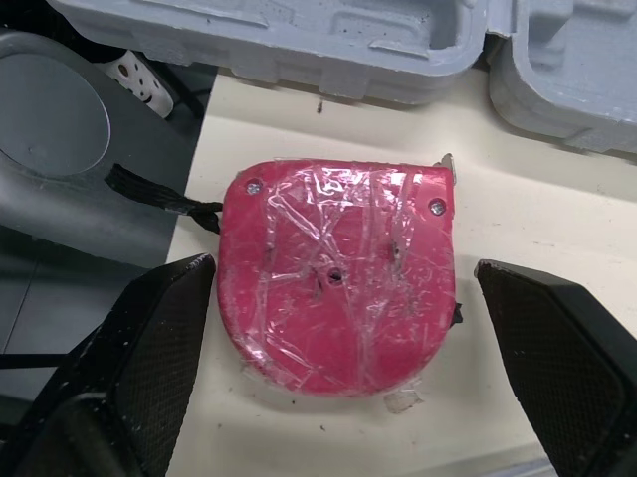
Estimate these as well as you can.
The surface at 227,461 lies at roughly 9.5 cm from the camera.
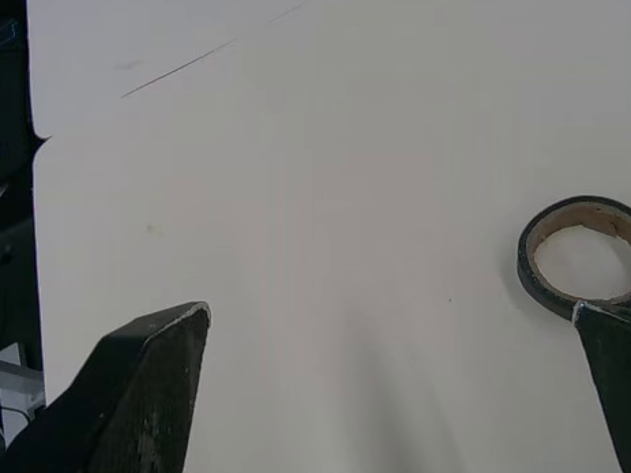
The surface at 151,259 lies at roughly 24.5 cm from the camera.
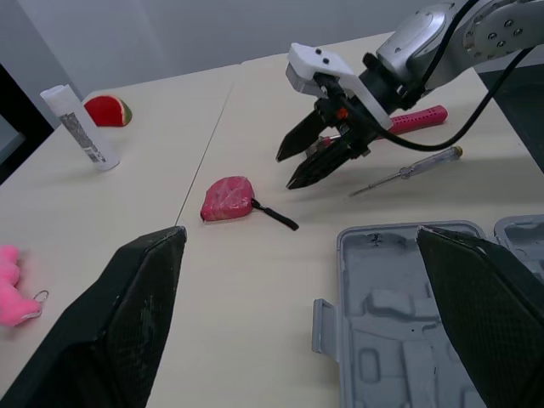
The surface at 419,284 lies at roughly 26.6 cm from the camera.
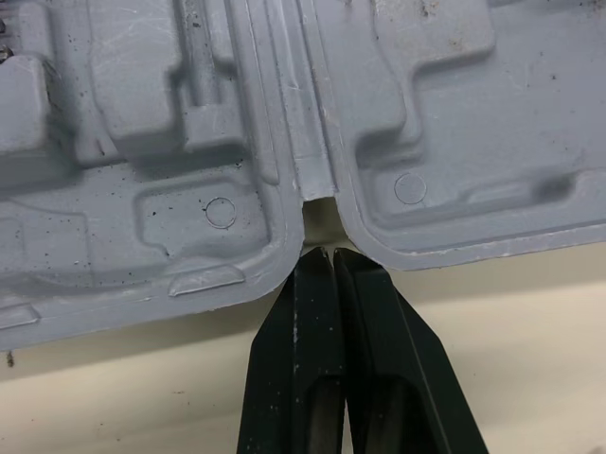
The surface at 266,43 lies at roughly 8.7 cm from the camera.
